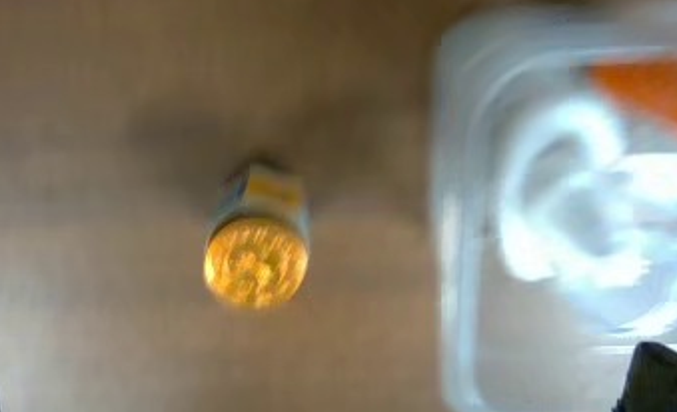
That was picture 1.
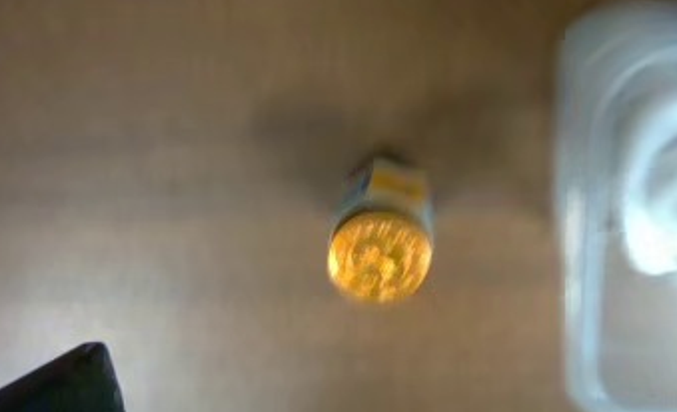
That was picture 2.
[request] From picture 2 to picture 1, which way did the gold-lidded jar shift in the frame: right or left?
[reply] left
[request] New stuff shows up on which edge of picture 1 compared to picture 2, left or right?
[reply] right
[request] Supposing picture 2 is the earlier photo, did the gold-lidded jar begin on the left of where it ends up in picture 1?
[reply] no
